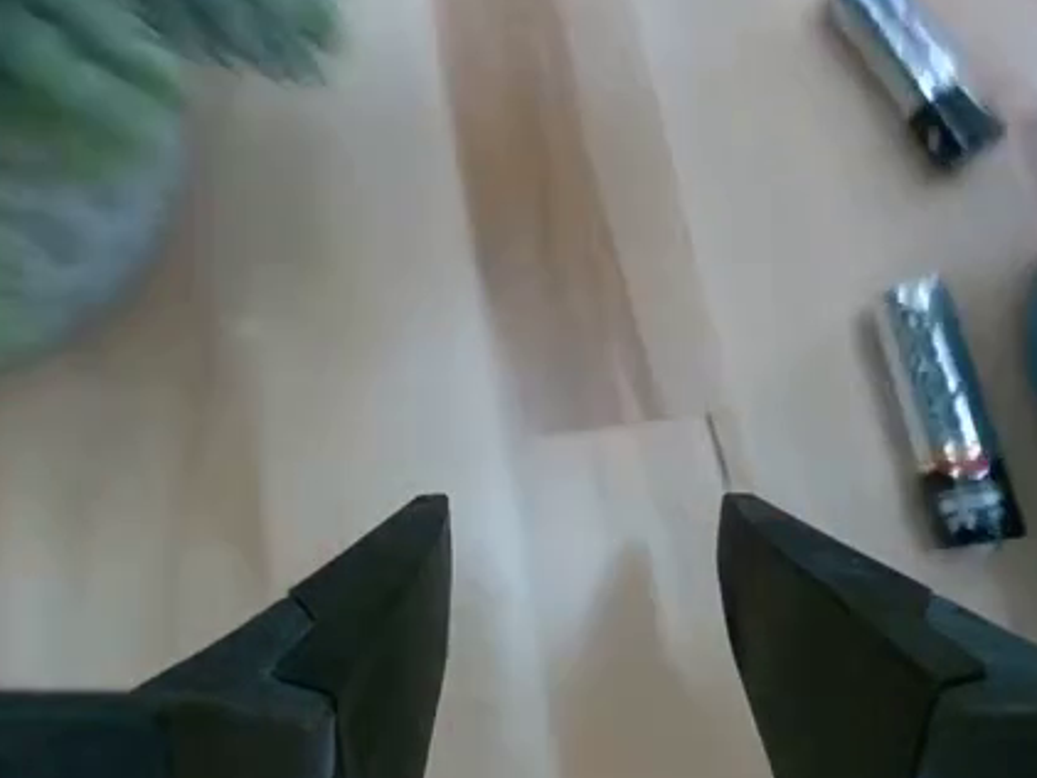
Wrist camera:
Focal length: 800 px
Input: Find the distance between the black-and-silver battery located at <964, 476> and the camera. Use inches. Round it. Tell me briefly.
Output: The depth of the black-and-silver battery located at <964, 476> is 6 in.
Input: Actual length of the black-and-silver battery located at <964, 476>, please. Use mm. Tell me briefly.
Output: The longest side of the black-and-silver battery located at <964, 476> is approximately 50 mm.
